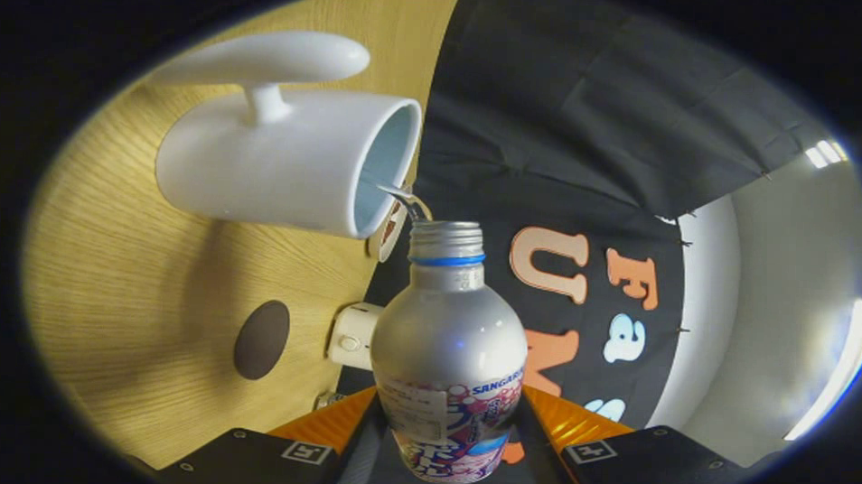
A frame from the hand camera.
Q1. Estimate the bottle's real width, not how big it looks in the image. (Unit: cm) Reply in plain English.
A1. The width across the bottle works out to 5.8 centimetres.

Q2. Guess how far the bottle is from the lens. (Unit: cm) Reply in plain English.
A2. The bottle lies at roughly 9.6 centimetres from the camera.

